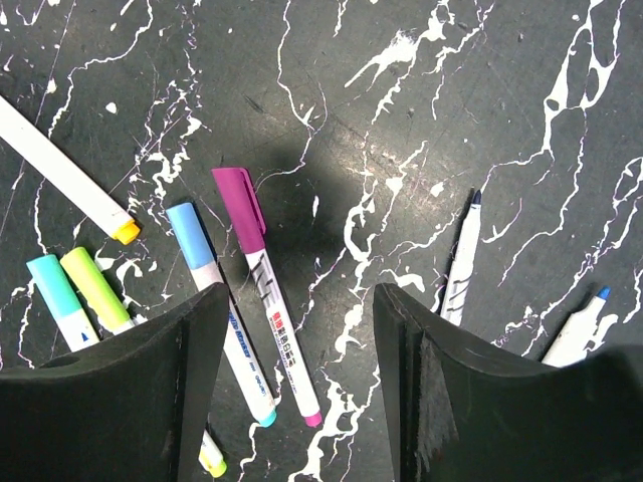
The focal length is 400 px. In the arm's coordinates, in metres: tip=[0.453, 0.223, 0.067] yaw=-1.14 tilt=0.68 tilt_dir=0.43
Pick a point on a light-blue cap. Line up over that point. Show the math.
Light-blue cap: pixel (47, 273)
Spot straight below the gripper: (303, 259)
Error right in the picture ≈ -0.121 m
Error up in the picture ≈ -0.005 m
Picture right, in the arm's axes = (cos(yaw), sin(yaw)) = (cos(-1.14), sin(-1.14)) = (0.418, -0.909)
Picture up, in the arm's axes = (-sin(yaw), cos(yaw)) = (0.909, 0.418)
Move = error right × picture right + error up × picture up = -0.121 × (0.418, -0.909) + (-0.005) × (0.909, 0.418) = (-0.055, 0.108) m
Goal = tip + move = (0.453, 0.223) + (-0.055, 0.108) = (0.398, 0.331) m
Length of the move = √((-0.055)² + 0.108²) = 0.121 m
Lined up already (within 0.02 m)? 0.121 ≥ 0.02, so no
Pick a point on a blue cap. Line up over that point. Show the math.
Blue cap: pixel (188, 231)
Spot straight below the gripper: (303, 259)
Error right in the picture ≈ -0.053 m
Error up in the picture ≈ 0.016 m
Picture right, in the arm's axes = (cos(yaw), sin(yaw)) = (cos(-1.14), sin(-1.14)) = (0.418, -0.909)
Picture up, in the arm's axes = (-sin(yaw), cos(yaw)) = (0.909, 0.418)
Move = error right × picture right + error up × picture up = -0.053 × (0.418, -0.909) + 0.016 × (0.909, 0.418) = (-0.008, 0.055) m
Goal = tip + move = (0.453, 0.223) + (-0.008, 0.055) = (0.445, 0.278) m
Length of the move = √((-0.008)² + 0.055²) = 0.056 m
Lined up already (within 0.02 m)? 0.056 ≥ 0.02, so no
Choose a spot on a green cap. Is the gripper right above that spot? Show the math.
Green cap: pixel (78, 265)
Spot straight below the gripper: (303, 259)
Error right in the picture ≈ -0.105 m
Error up in the picture ≈ 0.000 m
Picture right, in the arm's axes = (cos(yaw), sin(yaw)) = (cos(-1.14), sin(-1.14)) = (0.418, -0.909)
Picture up, in the arm's axes = (-sin(yaw), cos(yaw)) = (0.909, 0.418)
Move = error right × picture right + error up × picture up = -0.105 × (0.418, -0.909) + 0.000 × (0.909, 0.418) = (-0.044, 0.095) m
Goal = tip + move = (0.453, 0.223) + (-0.044, 0.095) = (0.409, 0.318) m
Length of the move = √((-0.044)² + 0.095²) = 0.105 m
Lined up (within 0.02 m)? 0.105 ≥ 0.02, so no
